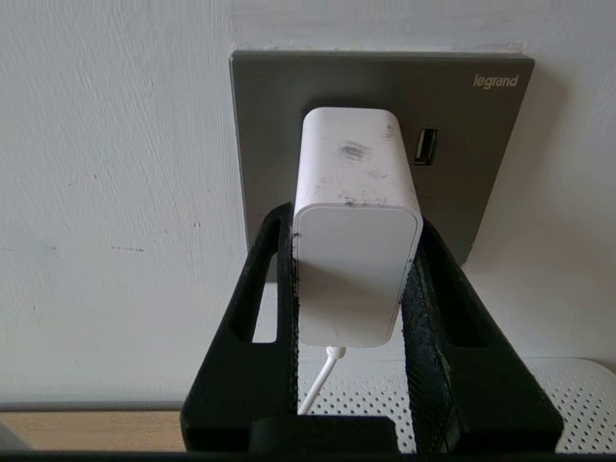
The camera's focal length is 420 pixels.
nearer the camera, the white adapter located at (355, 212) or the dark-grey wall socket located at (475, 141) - The white adapter
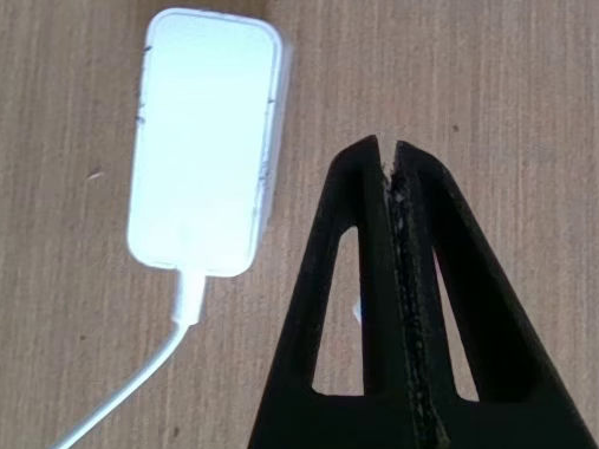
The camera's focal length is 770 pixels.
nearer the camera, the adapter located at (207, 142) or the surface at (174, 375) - The adapter located at (207, 142)
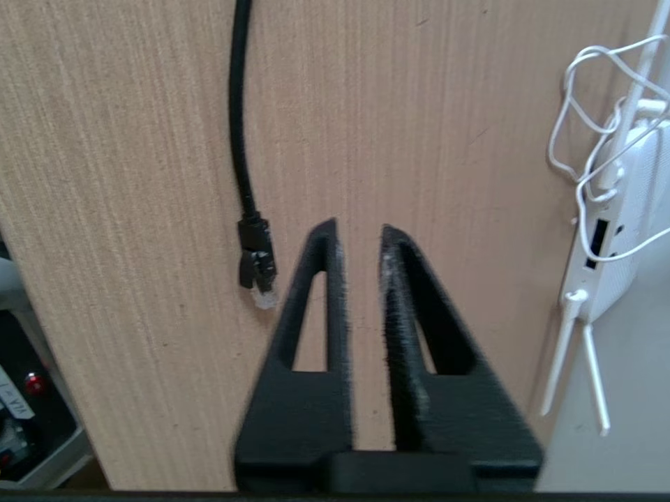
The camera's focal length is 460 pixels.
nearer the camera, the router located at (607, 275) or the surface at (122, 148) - The surface at (122, 148)
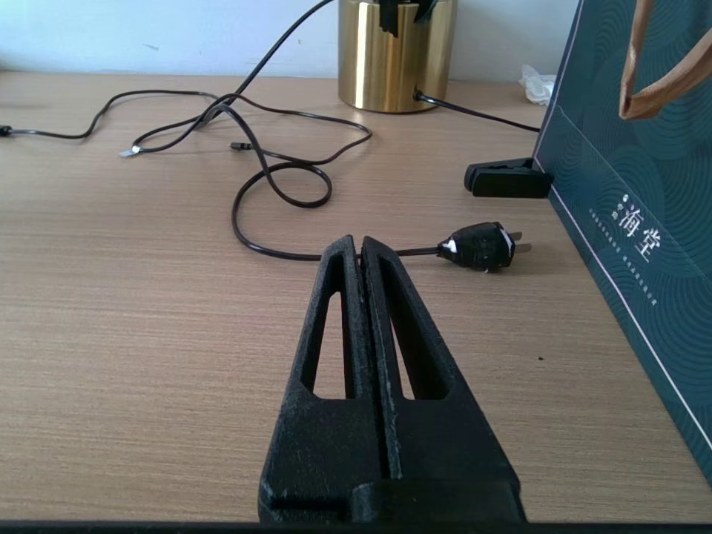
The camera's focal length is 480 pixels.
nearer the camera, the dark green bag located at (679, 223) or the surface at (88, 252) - The dark green bag located at (679, 223)
